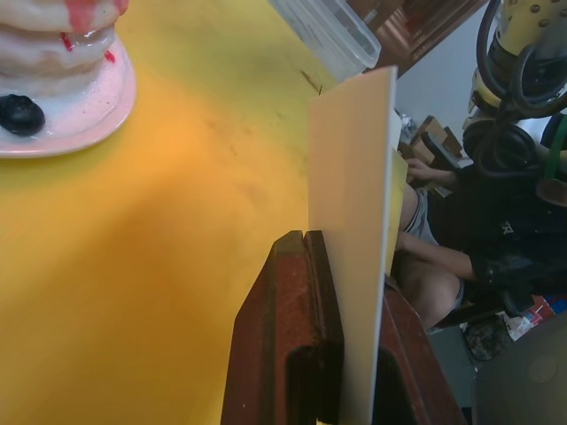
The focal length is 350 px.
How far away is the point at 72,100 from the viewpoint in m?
0.134

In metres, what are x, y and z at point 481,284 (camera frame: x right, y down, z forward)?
(0.520, 0.198, 0.914)

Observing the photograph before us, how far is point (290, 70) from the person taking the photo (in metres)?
0.344

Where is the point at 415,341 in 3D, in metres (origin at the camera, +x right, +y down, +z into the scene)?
(0.023, 0.023, 0.062)

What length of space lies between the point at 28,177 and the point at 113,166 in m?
0.032

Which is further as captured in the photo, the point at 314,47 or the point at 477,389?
the point at 314,47

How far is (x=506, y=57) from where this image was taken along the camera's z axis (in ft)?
0.849

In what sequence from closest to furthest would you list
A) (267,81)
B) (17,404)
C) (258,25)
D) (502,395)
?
(17,404), (502,395), (267,81), (258,25)

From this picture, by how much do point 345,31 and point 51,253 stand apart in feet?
1.318

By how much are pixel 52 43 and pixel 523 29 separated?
0.283 metres

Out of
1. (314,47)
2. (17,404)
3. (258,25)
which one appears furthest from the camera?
(314,47)

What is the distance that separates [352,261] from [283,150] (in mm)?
198

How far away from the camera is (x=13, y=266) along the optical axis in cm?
10.4

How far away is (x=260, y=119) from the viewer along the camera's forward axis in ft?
0.833

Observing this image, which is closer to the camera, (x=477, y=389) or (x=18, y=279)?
(x=18, y=279)

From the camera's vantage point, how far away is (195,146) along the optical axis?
0.621ft

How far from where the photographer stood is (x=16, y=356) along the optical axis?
9.3 centimetres

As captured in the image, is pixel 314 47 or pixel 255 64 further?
pixel 314 47

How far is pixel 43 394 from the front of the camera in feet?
0.305

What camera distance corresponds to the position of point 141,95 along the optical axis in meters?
0.182

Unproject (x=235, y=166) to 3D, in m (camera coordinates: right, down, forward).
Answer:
(-0.029, -0.026, 0.204)

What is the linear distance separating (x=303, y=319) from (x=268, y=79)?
0.273m

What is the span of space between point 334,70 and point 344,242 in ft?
1.368
